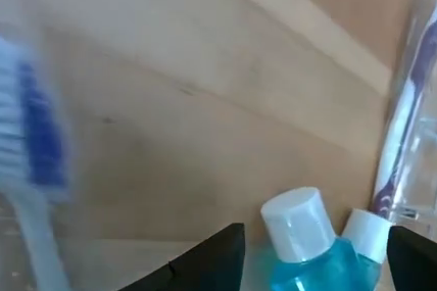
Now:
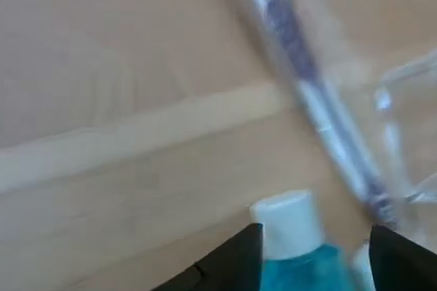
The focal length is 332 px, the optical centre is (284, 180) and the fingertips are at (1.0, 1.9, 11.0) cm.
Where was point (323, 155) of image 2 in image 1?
[379, 142]
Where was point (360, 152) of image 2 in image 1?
[399, 160]
